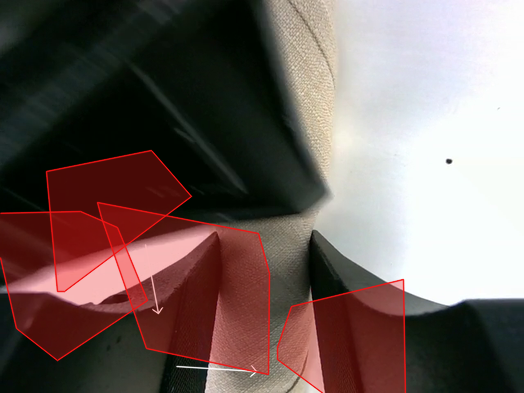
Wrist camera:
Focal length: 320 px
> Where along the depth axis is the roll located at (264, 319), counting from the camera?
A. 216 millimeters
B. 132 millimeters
B
